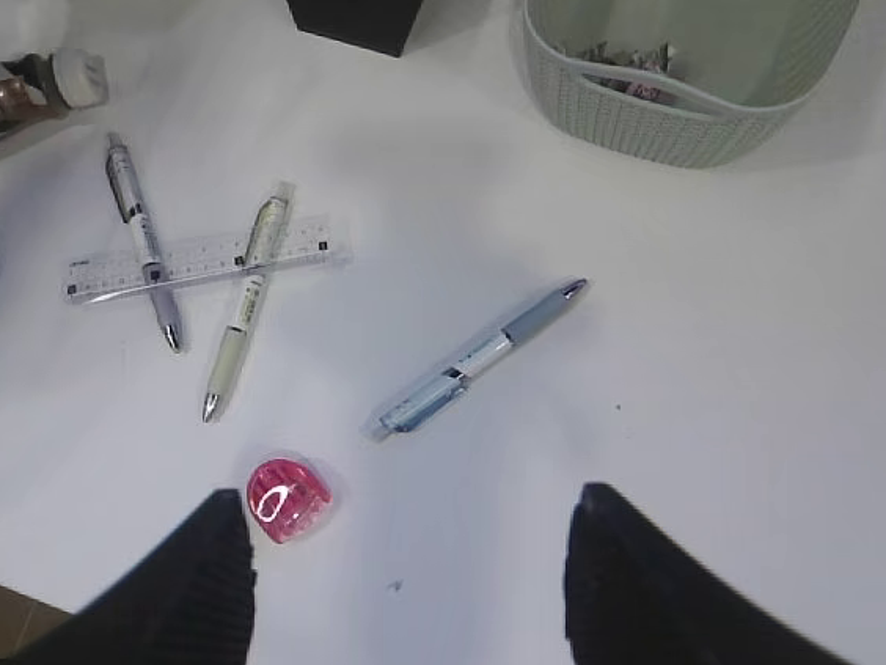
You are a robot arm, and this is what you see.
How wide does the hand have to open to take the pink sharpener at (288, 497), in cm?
approx. 4.2 cm

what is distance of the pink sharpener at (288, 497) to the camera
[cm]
approx. 40.6 cm

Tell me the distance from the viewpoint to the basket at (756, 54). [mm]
approx. 455 mm

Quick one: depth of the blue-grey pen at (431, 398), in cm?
approx. 42.0 cm

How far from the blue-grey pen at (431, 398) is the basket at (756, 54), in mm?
approx. 278 mm

